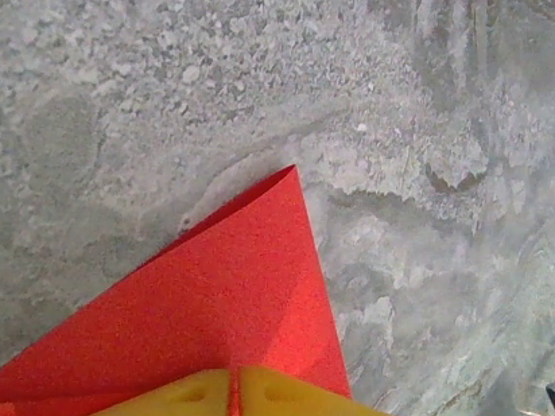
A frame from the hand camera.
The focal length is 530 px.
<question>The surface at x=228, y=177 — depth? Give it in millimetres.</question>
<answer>90 mm</answer>
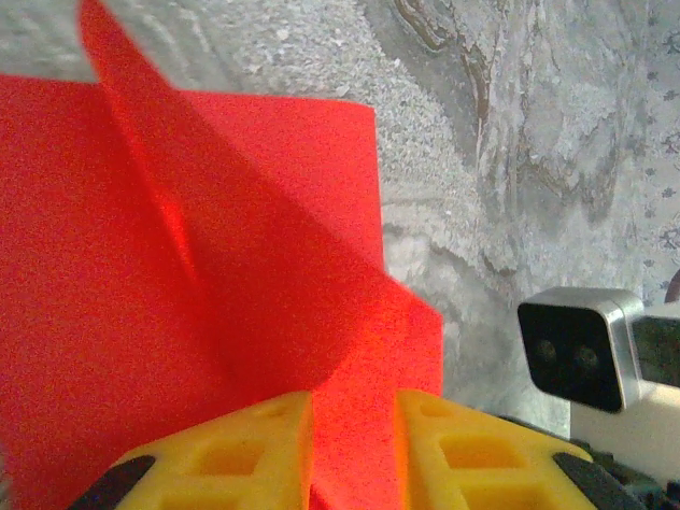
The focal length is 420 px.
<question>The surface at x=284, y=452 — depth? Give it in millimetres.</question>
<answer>65 mm</answer>
